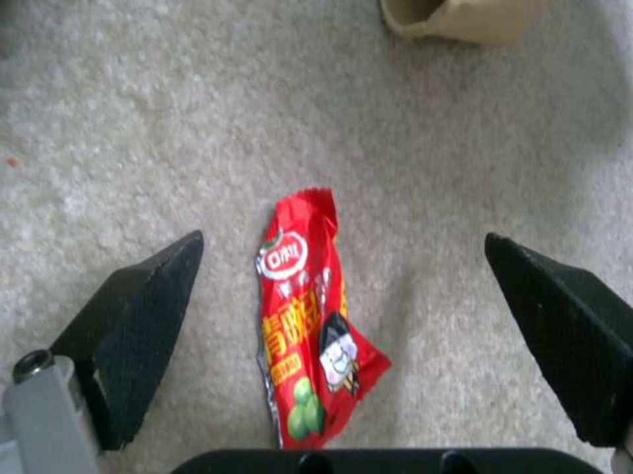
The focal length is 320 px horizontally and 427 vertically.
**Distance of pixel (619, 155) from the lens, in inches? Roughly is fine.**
10

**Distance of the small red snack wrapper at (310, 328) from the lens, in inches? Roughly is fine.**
5

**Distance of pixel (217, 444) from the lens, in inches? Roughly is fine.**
4

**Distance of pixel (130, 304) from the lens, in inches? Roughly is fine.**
3

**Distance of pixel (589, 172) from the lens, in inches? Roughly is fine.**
9

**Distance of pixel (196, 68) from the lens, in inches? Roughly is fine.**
5

